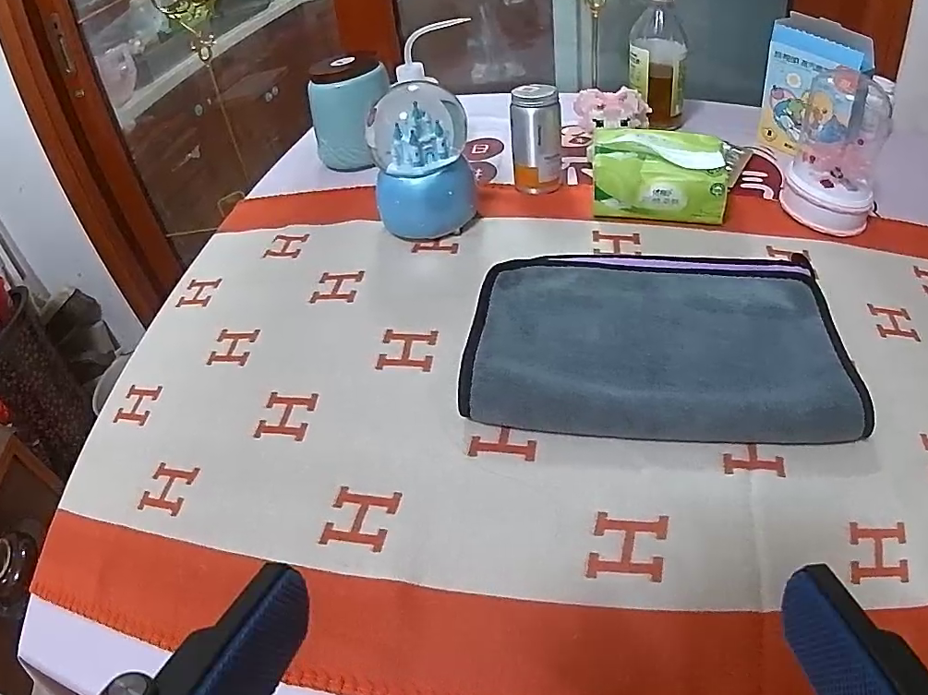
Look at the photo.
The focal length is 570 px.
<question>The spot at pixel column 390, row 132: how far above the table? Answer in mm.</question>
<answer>The spot at pixel column 390, row 132 is 117 mm above the table.</answer>
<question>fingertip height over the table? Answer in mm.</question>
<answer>To bring its tips level with the table, the hand must descend 203 mm.</answer>
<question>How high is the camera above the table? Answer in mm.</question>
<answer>The lens's height over the table is 328 mm.</answer>
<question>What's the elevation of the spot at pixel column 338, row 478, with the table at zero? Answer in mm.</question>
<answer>The spot at pixel column 338, row 478 is 0 mm above the table.</answer>
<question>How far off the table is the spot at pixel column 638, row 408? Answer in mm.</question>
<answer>The spot at pixel column 638, row 408 is 21 mm above the table.</answer>
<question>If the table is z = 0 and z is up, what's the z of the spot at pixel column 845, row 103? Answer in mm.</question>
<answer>The spot at pixel column 845, row 103 is 145 mm above the table.</answer>
